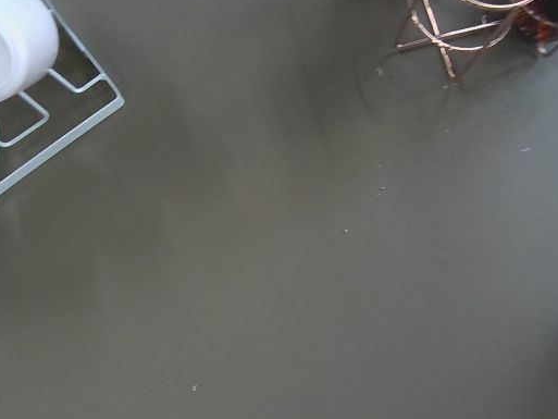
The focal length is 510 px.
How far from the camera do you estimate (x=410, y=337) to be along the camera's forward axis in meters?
0.40

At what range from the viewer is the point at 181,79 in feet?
1.43

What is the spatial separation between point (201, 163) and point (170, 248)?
0.244 feet

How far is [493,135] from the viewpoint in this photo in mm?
429

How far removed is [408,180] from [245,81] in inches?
6.40

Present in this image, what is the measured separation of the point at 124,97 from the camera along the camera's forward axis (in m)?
0.43

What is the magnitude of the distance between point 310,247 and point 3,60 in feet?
0.81

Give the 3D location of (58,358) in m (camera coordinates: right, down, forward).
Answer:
(-0.169, 0.114, 0.392)

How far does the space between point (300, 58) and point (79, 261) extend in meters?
0.25

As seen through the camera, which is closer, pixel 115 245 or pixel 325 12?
pixel 115 245

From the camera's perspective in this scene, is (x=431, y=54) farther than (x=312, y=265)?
Yes

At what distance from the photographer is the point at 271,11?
0.45 meters

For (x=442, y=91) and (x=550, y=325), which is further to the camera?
(x=442, y=91)

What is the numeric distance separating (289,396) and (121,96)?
28.1 centimetres

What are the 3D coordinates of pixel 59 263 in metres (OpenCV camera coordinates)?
(-0.174, 0.043, 0.405)

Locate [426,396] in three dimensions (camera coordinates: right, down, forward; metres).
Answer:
(0.115, 0.145, 0.390)

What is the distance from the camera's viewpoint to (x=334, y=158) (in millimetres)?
424

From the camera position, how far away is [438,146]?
42.7cm

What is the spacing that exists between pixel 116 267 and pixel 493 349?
0.30 metres

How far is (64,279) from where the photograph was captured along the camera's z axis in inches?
15.87

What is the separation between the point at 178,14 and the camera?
0.45 metres
